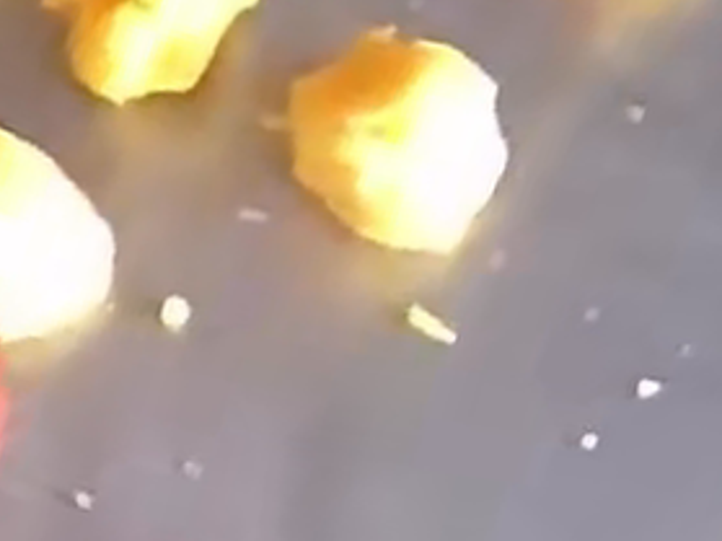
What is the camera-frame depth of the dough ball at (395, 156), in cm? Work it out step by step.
Opposite edges: (395, 30), (395, 253)
Physical span across the view ≈ 3.5 cm
Span in the image = 253 - 30 = 223 px
Focal length ≈ 1970 px
Depth = focal length × physical span / span in the image = 1970 × 3.5 / 223 = 30.9 cm
